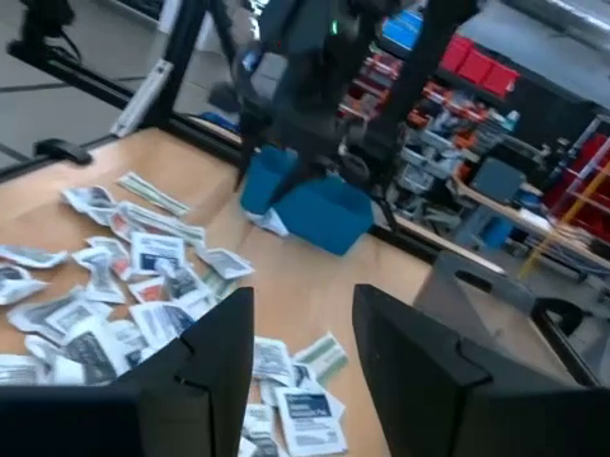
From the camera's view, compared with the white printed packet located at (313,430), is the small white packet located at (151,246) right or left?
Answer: left
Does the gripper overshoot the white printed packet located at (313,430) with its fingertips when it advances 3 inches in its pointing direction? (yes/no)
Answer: no
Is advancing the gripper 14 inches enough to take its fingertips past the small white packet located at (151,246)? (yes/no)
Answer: yes
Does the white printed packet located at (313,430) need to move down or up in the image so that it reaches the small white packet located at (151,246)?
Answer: up
